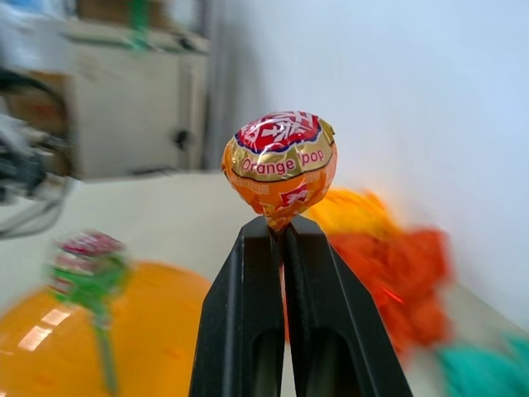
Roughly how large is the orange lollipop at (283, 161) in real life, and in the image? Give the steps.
Physical size: about 2.9 cm
Opposite edges: (240, 194), (330, 126)
Size in the image = sqrt((330 - 240)^2 + (194 - 126)^2) = 113 px
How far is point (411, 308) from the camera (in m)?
0.479
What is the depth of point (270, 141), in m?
0.076
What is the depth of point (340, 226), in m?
0.654
